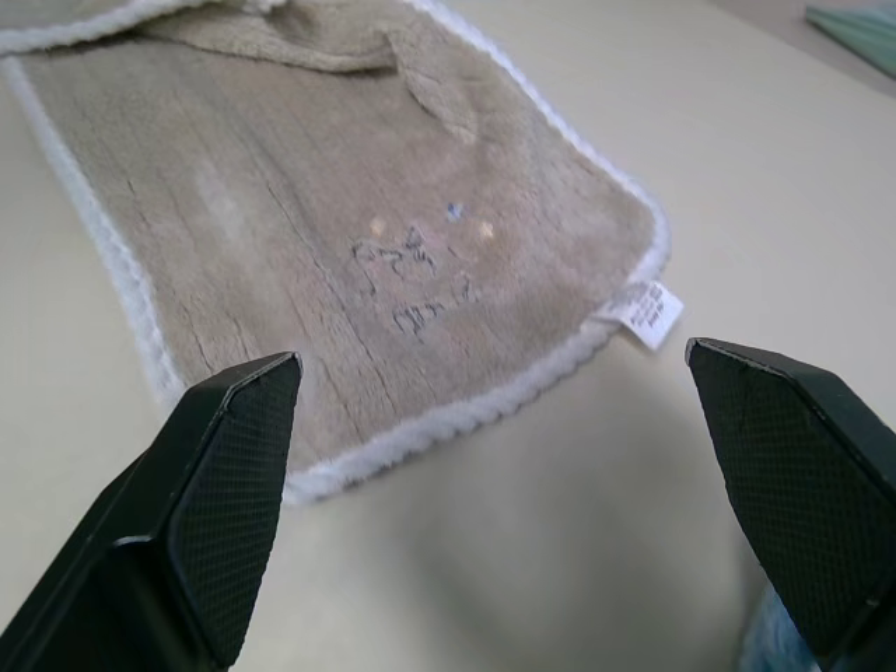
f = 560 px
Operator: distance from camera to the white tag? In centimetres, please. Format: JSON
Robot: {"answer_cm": 19.0}
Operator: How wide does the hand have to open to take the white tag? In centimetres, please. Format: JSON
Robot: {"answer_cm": 2.0}
